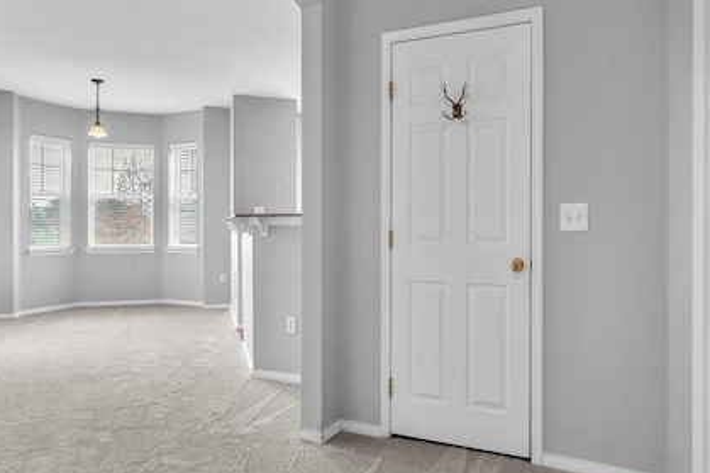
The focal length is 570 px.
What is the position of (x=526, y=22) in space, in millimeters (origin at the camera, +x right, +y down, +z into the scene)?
(798, -991, 2553)

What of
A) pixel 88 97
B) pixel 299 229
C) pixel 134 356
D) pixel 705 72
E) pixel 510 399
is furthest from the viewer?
pixel 88 97

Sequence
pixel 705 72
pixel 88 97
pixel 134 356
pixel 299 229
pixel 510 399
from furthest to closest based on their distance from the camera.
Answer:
pixel 88 97
pixel 134 356
pixel 299 229
pixel 510 399
pixel 705 72

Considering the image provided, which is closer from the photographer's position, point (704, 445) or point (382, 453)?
point (704, 445)

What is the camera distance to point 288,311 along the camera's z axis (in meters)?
4.09

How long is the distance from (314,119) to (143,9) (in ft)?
7.26

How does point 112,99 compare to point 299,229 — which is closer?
point 299,229

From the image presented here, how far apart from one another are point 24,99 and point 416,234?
653 centimetres

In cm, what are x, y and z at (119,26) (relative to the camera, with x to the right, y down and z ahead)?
(-188, -170, 469)

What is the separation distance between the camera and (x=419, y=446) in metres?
2.82

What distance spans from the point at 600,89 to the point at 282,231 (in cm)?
238

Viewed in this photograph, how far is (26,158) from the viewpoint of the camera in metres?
7.45

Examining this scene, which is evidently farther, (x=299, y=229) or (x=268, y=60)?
(x=268, y=60)

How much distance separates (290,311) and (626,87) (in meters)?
2.65

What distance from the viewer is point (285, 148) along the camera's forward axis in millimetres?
7388

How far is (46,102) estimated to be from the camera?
7.62 metres

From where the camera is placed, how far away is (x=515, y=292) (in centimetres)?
261

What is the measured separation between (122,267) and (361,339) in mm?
6106

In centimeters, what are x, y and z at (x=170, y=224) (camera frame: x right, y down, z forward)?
(-260, -17, 829)

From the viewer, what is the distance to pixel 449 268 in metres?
2.78

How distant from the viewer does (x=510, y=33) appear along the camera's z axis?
2.59 metres

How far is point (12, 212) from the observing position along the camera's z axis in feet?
23.4

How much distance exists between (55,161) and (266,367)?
5277mm
